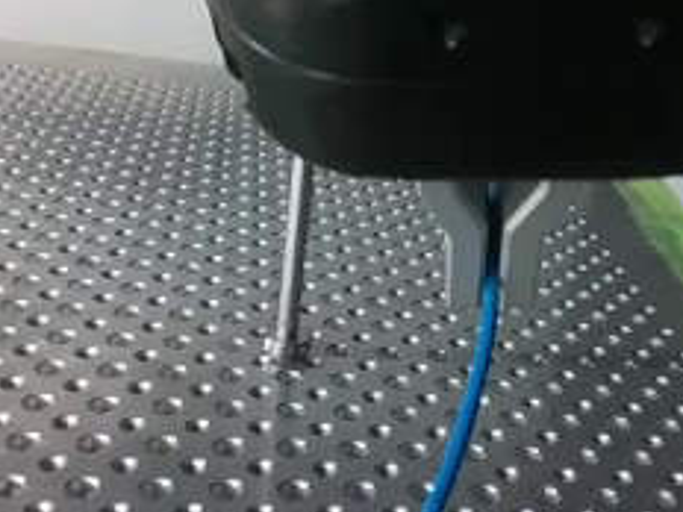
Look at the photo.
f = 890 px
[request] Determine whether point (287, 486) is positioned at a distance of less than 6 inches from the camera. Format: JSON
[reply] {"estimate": false}
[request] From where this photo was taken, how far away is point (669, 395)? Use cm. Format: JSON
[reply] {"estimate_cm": 34.3}
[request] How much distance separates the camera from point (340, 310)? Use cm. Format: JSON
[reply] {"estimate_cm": 37.4}
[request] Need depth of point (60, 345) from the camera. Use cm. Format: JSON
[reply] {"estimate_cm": 32.8}
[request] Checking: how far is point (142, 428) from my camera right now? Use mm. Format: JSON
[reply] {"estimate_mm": 291}
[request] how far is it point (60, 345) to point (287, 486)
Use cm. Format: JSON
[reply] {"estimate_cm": 10.5}
